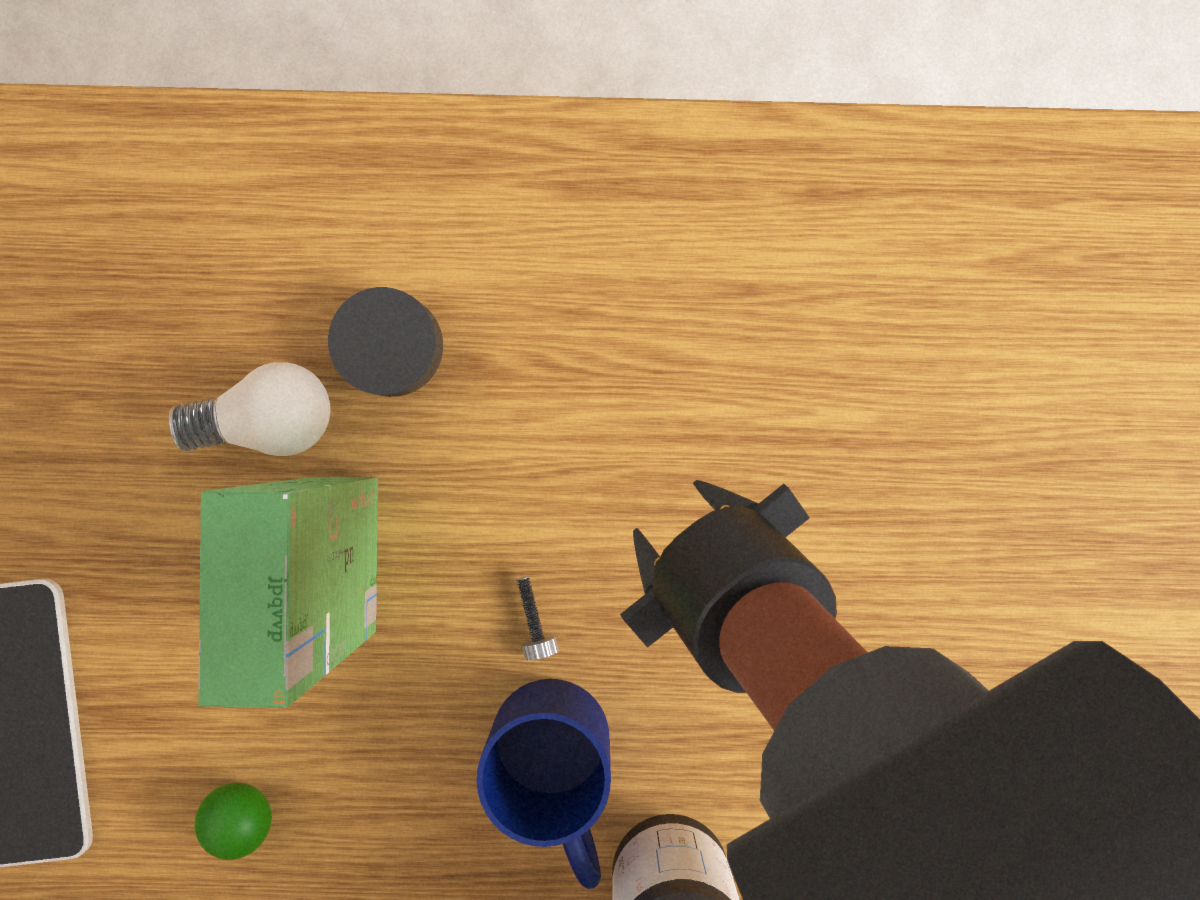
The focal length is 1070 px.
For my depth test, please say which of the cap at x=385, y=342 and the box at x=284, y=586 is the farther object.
The cap.

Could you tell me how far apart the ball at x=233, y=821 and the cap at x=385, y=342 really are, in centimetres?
About 26.5 centimetres, straight-line.

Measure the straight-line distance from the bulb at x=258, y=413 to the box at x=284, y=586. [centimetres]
Estimated: 15.0 centimetres.

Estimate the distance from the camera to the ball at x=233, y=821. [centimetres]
Roughly 56.3 centimetres.

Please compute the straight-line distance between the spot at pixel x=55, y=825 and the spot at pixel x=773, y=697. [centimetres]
I get 45.2 centimetres.

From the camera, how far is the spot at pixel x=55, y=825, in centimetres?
Its depth is about 59.3 centimetres.

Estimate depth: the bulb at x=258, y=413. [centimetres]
Its depth is about 54.9 centimetres.

